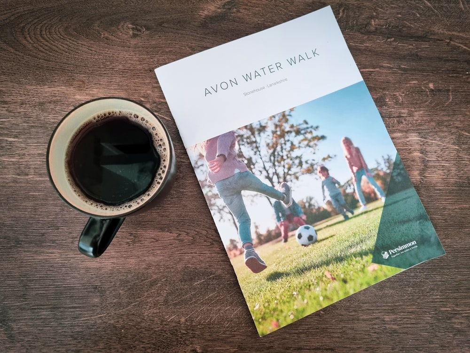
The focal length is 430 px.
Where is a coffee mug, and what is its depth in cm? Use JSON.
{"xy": [110, 164], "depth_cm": 29.6}
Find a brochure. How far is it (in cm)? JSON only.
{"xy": [296, 169], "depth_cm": 33.1}
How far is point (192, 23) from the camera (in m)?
0.34
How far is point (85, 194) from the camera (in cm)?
29.0
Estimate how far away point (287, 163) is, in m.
0.33
